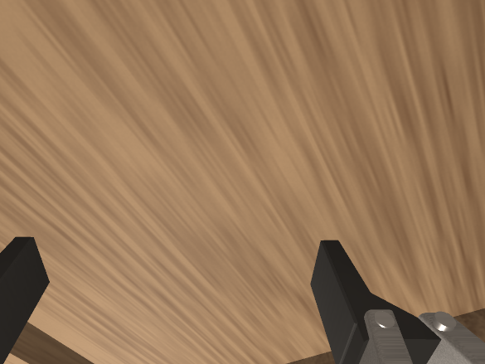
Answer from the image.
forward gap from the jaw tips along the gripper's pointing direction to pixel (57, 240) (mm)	9
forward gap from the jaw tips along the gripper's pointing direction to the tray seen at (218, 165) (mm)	7
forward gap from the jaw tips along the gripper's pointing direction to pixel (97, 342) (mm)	14
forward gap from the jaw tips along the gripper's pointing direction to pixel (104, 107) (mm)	6
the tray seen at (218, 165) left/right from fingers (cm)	right: 1.4
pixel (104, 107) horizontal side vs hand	left
